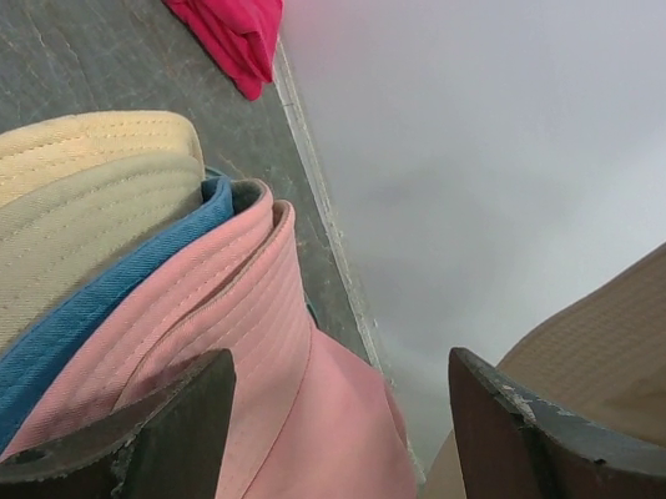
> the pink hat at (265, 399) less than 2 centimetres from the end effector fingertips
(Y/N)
N
